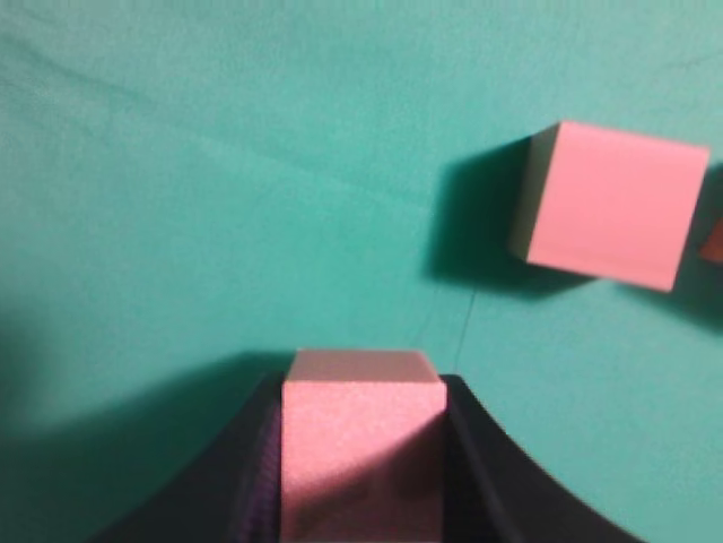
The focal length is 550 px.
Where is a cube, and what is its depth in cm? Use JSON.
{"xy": [608, 198], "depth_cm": 11.7}
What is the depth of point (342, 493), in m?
0.099
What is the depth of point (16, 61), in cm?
15.6
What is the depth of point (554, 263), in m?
0.120
